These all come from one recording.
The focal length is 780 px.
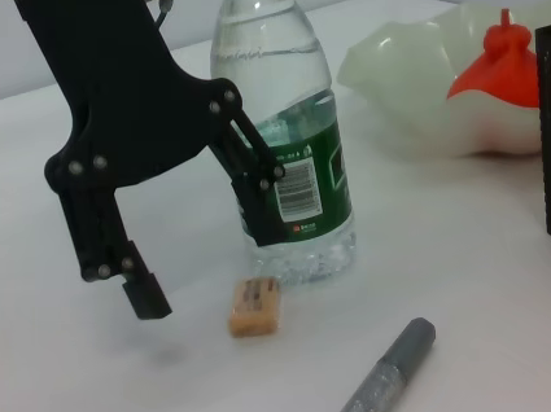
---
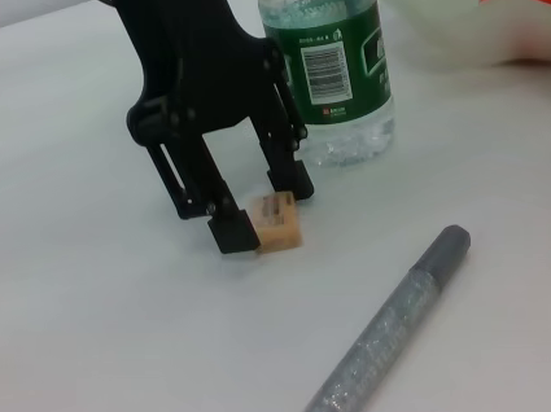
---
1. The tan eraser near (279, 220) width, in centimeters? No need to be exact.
2 cm
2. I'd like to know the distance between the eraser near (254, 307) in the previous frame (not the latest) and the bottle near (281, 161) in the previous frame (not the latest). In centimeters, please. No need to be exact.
7 cm
